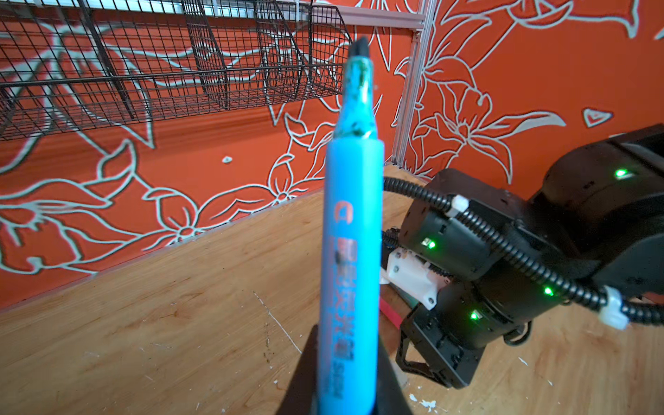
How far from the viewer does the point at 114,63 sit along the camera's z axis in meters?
0.353

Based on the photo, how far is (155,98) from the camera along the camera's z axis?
0.399 meters

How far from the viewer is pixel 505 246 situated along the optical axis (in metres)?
0.137

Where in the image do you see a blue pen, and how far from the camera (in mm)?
(352, 235), 56 mm

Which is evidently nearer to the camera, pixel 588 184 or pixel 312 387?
pixel 312 387

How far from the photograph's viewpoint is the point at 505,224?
0.496 ft

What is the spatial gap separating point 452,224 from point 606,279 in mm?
80

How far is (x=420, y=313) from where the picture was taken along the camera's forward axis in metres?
0.228

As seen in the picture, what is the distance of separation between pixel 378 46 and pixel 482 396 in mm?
704

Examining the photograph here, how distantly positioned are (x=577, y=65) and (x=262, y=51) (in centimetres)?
62.6

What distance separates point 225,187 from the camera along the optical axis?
547 mm

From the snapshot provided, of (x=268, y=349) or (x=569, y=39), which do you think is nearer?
(x=268, y=349)

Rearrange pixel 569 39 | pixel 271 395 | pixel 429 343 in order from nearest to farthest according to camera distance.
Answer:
pixel 429 343 → pixel 271 395 → pixel 569 39

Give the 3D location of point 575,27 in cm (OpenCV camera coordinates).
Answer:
(47.6, -32.8, 43.6)

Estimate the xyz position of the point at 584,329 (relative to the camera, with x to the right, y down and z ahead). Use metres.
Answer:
(0.416, 0.188, 0.382)

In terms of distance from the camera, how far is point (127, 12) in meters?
0.330

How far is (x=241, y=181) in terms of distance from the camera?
56.5 cm

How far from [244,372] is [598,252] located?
1.264 feet
